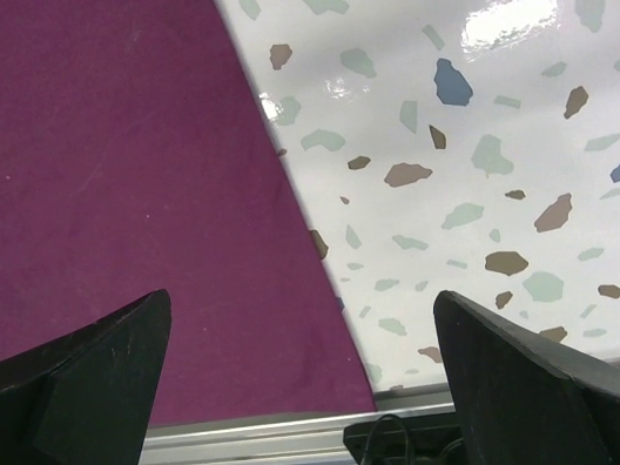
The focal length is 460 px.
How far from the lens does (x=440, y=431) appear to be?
313mm

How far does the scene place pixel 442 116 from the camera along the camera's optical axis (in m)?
0.20

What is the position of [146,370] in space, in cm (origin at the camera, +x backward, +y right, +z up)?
(-12.5, -4.5, -3.8)

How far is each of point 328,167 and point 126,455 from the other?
0.15 m

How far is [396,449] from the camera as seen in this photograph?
1.104 feet

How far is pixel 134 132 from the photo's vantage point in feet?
0.71

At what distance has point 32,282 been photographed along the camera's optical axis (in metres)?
0.29

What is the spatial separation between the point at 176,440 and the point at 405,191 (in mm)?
307

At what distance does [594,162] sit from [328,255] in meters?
0.13

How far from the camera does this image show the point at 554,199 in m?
0.21

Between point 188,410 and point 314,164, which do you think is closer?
point 314,164

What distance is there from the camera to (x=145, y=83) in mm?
201

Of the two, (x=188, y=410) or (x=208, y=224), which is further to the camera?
(x=188, y=410)

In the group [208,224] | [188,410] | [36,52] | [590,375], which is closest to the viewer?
[590,375]

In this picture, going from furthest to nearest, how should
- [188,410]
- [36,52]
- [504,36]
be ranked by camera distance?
[188,410] → [36,52] → [504,36]

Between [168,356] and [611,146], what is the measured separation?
0.929ft

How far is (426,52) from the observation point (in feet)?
0.60

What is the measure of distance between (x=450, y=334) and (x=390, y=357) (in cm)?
16.6

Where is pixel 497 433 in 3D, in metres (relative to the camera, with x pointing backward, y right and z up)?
(-0.101, 0.042, -0.045)

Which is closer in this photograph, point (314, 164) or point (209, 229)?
point (314, 164)

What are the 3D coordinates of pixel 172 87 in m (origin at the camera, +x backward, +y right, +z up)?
(-0.201, -0.060, 0.063)

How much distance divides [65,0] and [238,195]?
0.11m

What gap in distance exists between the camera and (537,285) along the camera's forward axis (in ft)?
0.80
